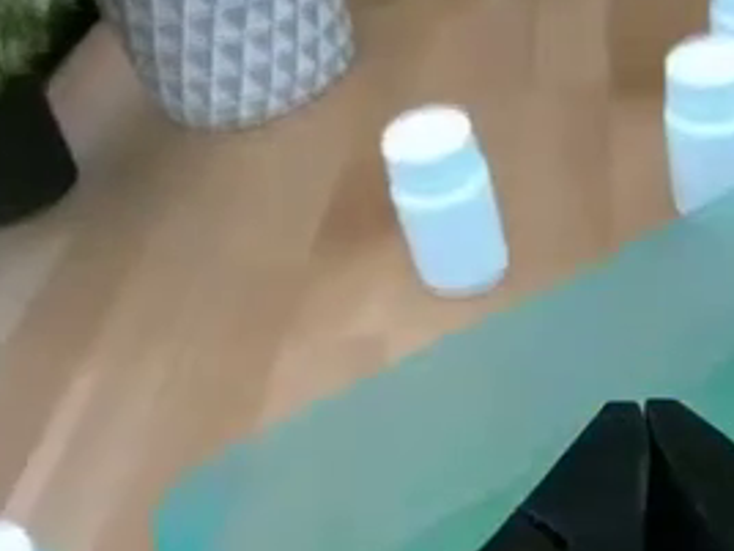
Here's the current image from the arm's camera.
Estimate depth: pixel [707, 239].
Answer: The depth is 10.8 inches.
Do you think pixel [23, 324] or pixel [557, 289] is closer to the camera?
Answer: That would be pixel [557, 289].
Can you tell me which is farther away, pixel [343, 23] or pixel [275, 363]?
Answer: Pixel [343, 23] lies farther out.
Which object, pixel [639, 418] or pixel [598, 538], has more distance to the camera?
Answer: Pixel [639, 418].
How far do you reckon pixel [343, 23] is from pixel [557, 289]?
Answer: approx 12.6 inches
Work out how far pixel [639, 418] is from pixel [275, 363].
Answer: Roughly 11.3 inches.
How far would I have to move to get from pixel [23, 324] to pixel [598, 538] in a straight line?
Answer: Around 16.3 inches.
